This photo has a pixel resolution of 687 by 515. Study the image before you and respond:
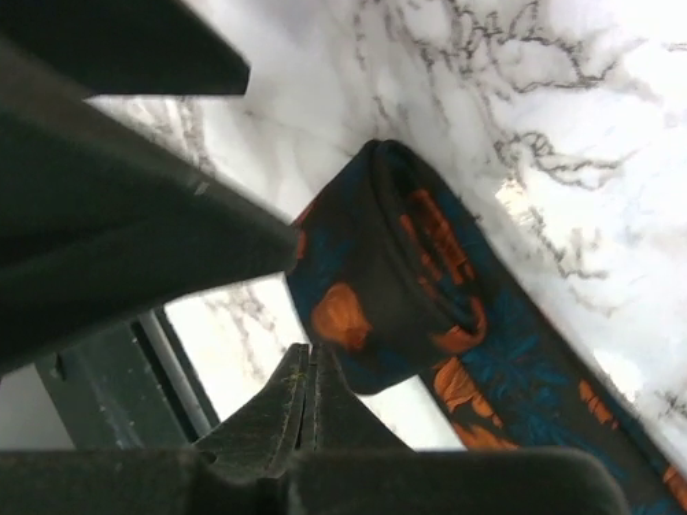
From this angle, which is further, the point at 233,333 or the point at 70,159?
the point at 233,333

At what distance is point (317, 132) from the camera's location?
0.680 ft

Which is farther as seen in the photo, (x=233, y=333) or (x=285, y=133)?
(x=233, y=333)

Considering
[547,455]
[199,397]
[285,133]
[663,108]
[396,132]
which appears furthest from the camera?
[199,397]

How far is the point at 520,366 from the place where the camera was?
0.17 m

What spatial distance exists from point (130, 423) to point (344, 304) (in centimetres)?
23.1

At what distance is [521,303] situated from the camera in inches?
6.59

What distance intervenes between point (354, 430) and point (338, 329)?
0.08 m

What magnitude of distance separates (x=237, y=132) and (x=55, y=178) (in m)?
0.15

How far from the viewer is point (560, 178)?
6.39 inches

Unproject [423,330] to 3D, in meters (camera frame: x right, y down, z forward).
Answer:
(0.022, 0.020, 0.146)

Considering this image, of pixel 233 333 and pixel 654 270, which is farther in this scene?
pixel 233 333

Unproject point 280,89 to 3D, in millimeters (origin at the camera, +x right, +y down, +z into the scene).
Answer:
(-25, -65, 213)

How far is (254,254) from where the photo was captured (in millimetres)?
119

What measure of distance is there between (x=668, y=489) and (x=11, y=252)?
0.583 feet

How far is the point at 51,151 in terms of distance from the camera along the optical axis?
8.3 cm

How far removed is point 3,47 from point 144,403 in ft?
0.90

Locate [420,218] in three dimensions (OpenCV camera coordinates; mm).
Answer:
(25, -12, 175)

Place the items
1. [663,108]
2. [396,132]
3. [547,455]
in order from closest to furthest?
[547,455] → [663,108] → [396,132]

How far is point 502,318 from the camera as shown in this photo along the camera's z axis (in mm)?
169

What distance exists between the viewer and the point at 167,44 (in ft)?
0.52

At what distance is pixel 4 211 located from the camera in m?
0.09
